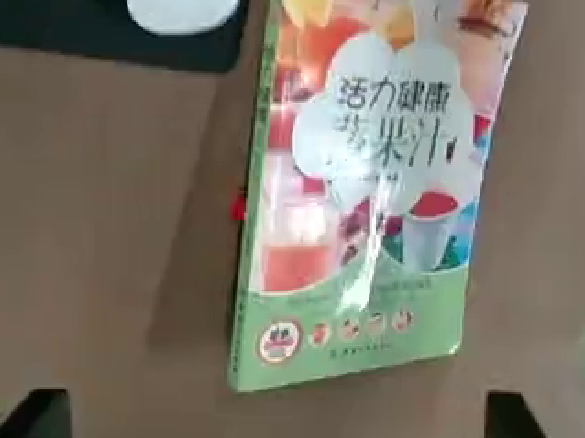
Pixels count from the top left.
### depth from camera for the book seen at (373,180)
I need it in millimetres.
About 425 millimetres

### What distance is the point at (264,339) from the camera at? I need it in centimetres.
About 41.0 centimetres

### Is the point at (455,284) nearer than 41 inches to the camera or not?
Yes

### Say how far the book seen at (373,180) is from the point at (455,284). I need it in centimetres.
About 11.2 centimetres

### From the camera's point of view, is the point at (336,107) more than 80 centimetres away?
No

